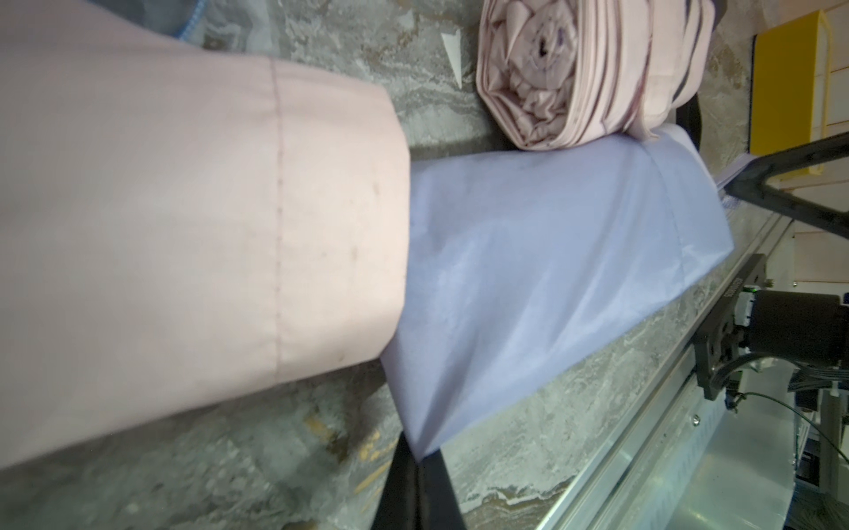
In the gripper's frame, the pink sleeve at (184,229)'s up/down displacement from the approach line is 7 cm up.
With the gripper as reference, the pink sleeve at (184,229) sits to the left.
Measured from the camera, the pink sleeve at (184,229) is 5 cm away.
